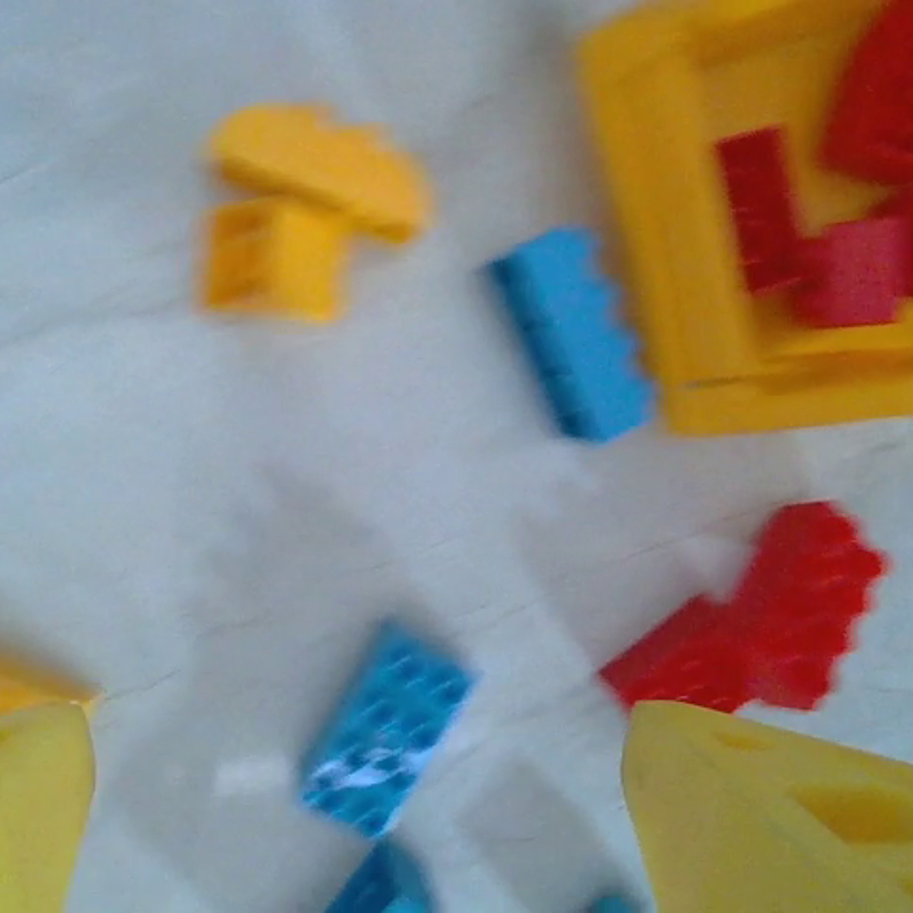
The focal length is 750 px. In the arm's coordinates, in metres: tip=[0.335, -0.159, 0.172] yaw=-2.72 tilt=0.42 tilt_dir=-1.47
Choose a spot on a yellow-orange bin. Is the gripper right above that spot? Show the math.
Yellow-orange bin: at (668, 229)
Going straight down, the gripper lands at: (291, 540)
Error right in the image ~ 0.105 m
Error up in the image ~ 0.093 m
Image right, in the arm's axes = (cos(yaw), sin(yaw)) = (cos(-2.72), sin(-2.72)) = (-0.912, -0.409)
Image up, in the arm's axes = (-sin(yaw), cos(yaw)) = (0.409, -0.912)
Move = error right * image right + error up * image up = 0.105 * (-0.912, -0.409) + 0.093 * (0.409, -0.912) = (-0.058, -0.128) m
Target = tip + move = (0.335, -0.159) + (-0.058, -0.128) = (0.277, -0.287) m
Distance to move = sqrt((-0.058)**2 + (-0.128)**2) = 0.141 m
Lined up (within 0.02 m)? 0.141 >= 0.02, so no
